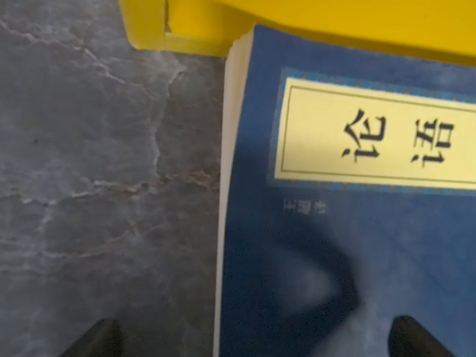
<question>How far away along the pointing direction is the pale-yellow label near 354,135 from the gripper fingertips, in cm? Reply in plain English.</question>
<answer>The pale-yellow label near 354,135 lies ahead of the gripper tips, along the gripper axis, by 3.1 cm.</answer>
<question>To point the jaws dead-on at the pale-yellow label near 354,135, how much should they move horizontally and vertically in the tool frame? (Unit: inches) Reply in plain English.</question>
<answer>Aligning the claw with the pale-yellow label near 354,135 in the gripper's own frame takes 1.4 in right and 2.0 in up.</answer>
